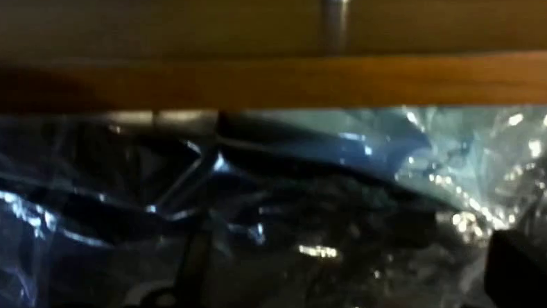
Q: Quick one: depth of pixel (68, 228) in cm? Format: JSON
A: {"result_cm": 17.8}
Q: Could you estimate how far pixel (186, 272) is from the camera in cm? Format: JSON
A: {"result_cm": 12.8}
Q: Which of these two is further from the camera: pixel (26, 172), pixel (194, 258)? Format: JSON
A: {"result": "pixel (26, 172)"}
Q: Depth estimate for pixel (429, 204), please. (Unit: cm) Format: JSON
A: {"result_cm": 19.0}
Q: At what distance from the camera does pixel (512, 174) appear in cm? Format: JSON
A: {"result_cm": 19.2}
